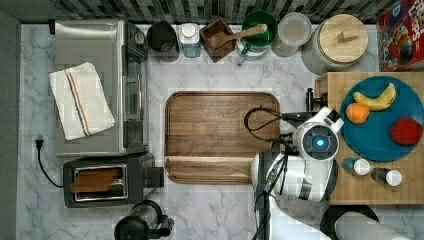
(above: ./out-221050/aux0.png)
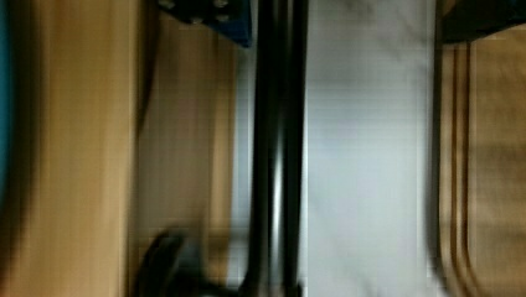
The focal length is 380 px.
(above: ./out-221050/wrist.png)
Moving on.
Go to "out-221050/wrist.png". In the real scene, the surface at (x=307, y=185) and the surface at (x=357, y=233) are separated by 4.1 centimeters, point to point.
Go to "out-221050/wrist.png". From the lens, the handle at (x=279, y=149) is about 15.3 centimeters away.
